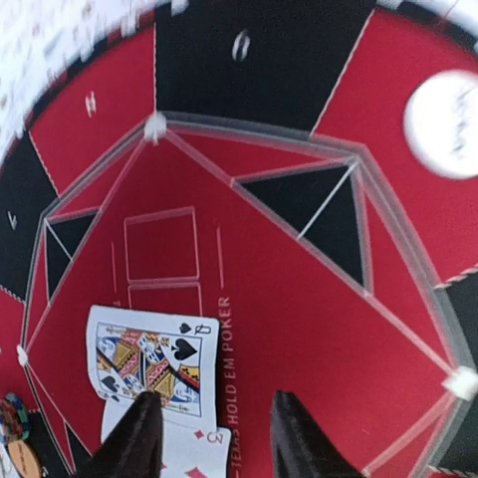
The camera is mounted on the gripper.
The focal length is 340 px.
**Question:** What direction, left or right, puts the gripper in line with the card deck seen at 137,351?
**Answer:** left

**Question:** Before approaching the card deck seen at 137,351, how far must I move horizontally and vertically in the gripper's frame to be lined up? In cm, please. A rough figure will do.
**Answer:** left by 4, down by 4

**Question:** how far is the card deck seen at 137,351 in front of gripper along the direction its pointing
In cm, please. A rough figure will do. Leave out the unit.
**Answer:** 7

